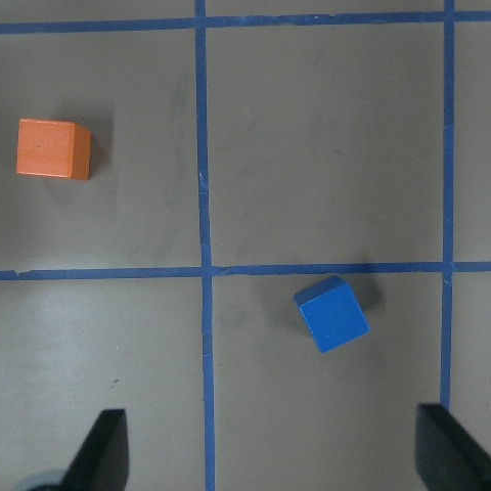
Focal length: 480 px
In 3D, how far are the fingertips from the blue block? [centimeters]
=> 27.4 cm
